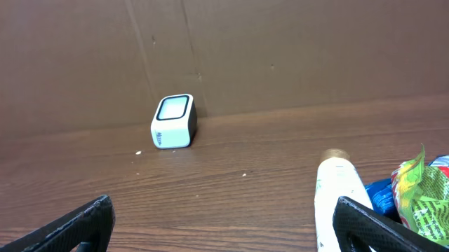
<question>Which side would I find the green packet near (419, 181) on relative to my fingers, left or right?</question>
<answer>Right.</answer>
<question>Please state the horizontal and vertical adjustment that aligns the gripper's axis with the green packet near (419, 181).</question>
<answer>Right 7.7 inches, down 2.9 inches.</answer>
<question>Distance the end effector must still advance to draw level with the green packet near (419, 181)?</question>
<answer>Approx. 4.3 inches.</answer>
